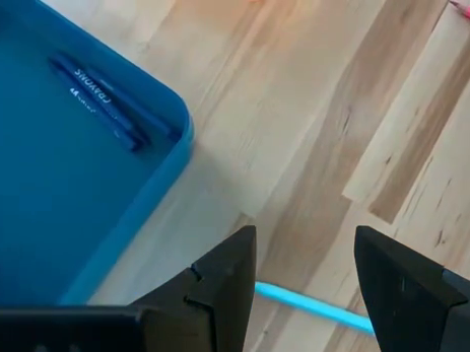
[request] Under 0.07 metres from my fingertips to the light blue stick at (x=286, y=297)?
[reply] nope
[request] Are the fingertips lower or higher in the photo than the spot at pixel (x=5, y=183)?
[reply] lower
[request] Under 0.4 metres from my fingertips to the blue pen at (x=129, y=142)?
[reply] yep
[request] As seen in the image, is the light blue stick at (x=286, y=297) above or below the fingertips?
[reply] below
